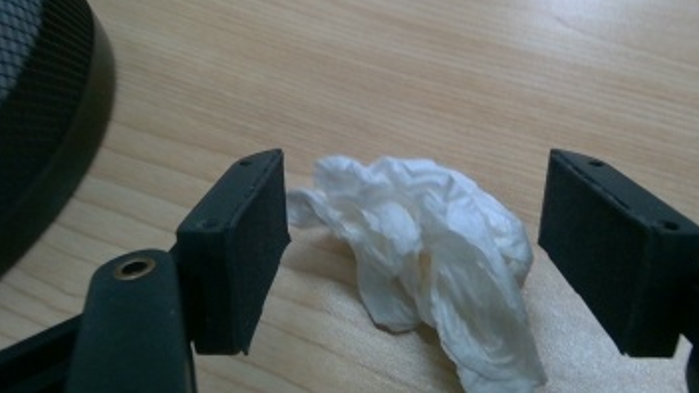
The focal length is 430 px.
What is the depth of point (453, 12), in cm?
18.2
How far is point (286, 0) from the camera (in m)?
0.191
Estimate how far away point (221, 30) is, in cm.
18.2
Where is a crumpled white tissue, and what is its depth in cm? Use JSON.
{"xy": [423, 237], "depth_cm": 9.2}
